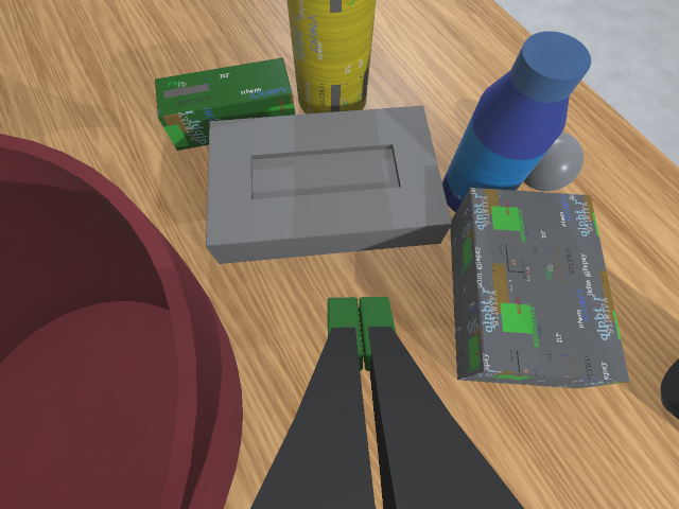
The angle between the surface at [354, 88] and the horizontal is 90°.
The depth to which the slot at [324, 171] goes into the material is 4 mm.
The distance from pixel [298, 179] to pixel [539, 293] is 154 mm.
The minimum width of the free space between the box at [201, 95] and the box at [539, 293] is 134 mm.
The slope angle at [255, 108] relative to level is 90°.
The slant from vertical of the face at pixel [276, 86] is 90°.
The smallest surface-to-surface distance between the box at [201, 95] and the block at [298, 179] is 4 mm.
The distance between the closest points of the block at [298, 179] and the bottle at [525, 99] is 9 mm.
